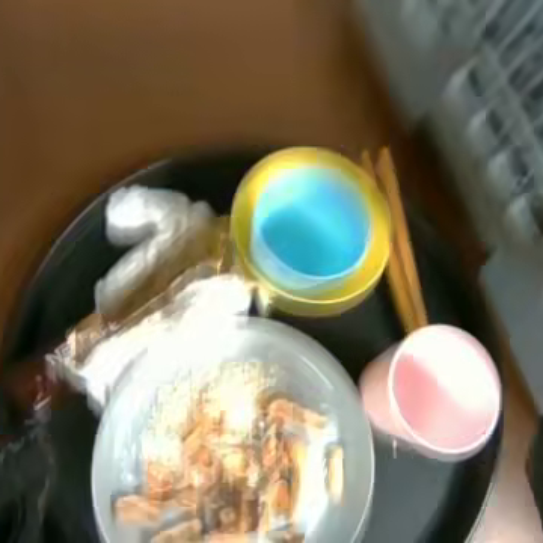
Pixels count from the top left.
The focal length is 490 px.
**If air were blown at the pink cup from the outside inward toward the photo's middle, which way would the pink cup be pushed, right or left?**
left

**If the image were flipped top to bottom before planning, on which side, right or left, would the pink cup appear?**
right

